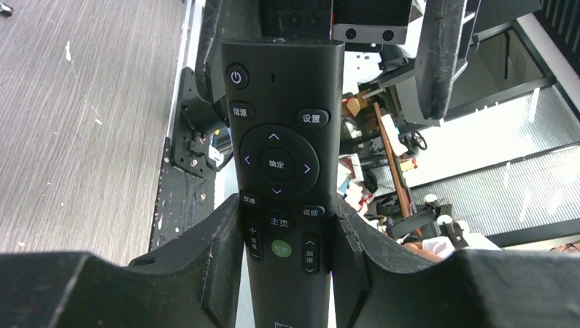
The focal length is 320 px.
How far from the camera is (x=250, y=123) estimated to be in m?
0.104

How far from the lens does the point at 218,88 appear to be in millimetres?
124

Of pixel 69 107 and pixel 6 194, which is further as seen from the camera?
pixel 69 107

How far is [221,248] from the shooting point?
9.0cm

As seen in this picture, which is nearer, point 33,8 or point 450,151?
point 33,8

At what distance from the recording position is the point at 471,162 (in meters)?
3.538

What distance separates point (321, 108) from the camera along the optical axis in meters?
0.097

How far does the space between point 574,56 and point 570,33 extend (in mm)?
250

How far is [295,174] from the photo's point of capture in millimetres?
108

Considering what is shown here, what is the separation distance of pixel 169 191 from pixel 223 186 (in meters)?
0.122

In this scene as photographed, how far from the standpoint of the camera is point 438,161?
12.155 ft

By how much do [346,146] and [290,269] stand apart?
3.515m

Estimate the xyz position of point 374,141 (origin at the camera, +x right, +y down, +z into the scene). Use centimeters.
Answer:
(91.8, -24.2, 341.6)

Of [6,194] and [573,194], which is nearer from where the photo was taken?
[6,194]

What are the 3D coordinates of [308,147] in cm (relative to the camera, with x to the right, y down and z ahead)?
(0.6, -0.5, 10.3)

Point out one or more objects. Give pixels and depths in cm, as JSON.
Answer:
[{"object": "remote control", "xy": [281, 130], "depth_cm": 10.2}]

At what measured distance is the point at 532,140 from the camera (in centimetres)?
333.5

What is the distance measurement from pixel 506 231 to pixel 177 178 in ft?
12.009
